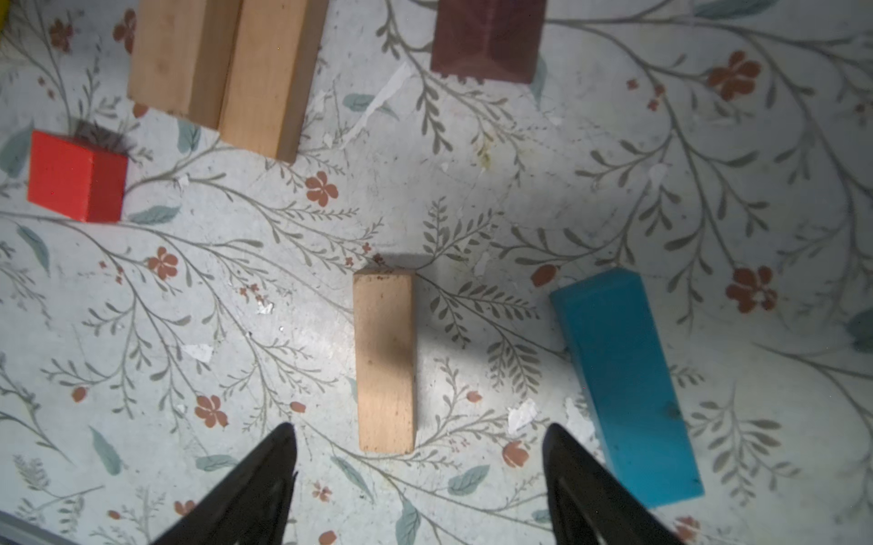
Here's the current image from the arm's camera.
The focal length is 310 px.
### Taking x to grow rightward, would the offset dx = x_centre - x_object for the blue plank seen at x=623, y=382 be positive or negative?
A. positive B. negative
B

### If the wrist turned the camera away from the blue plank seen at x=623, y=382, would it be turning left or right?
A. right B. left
B

